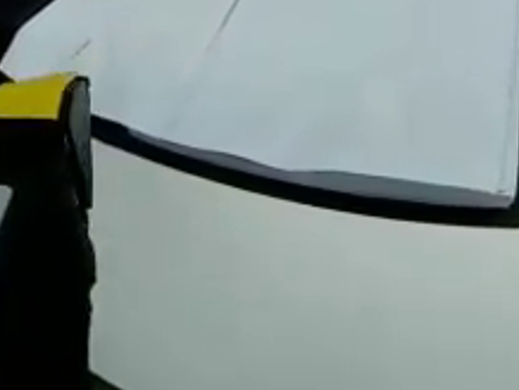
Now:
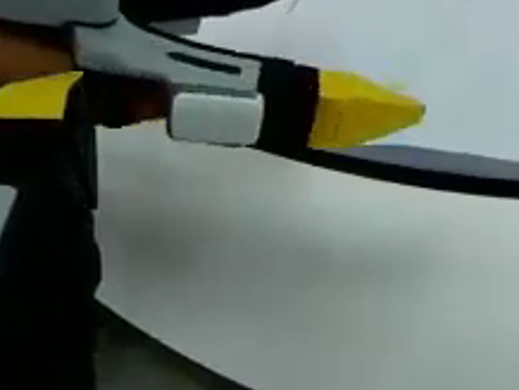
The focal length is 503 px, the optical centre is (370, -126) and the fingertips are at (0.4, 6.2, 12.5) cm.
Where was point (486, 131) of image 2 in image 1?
[435, 157]
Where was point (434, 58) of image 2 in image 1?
[378, 75]
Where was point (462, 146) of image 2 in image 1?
[409, 172]
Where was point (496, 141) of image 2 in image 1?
[445, 167]
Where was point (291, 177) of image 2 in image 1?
[230, 205]
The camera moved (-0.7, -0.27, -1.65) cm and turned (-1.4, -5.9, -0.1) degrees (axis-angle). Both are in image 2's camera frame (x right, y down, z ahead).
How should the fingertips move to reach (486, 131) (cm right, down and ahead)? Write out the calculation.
Same point in image 1: (435, 157)
Lens distortion: too large to triangulate
Estimated depth ≈ 22.1 cm
Right of the camera ≈ 5.8 cm
Down from the camera ≈ 12.8 cm
Offset = (right, down, depth) − fingertips = (5.8, 12.8, 22.1) − (0.4, 6.2, 12.5) = (5.4, 6.6, 9.6) cm
Would closing now pinch that exact spot? no
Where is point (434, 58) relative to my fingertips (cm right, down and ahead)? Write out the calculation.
Same point in image 1: (378, 75)
Lens distortion: too large to triangulate
Estimated depth ≈ 27.2 cm
Right of the camera ≈ 3.7 cm
Down from the camera ≈ 10.5 cm
Offset = (right, down, depth) − fingertips = (3.7, 10.5, 27.2) − (0.4, 6.2, 12.5) = (3.3, 4.3, 14.7) cm
Would closing now pinch that exact spot? no
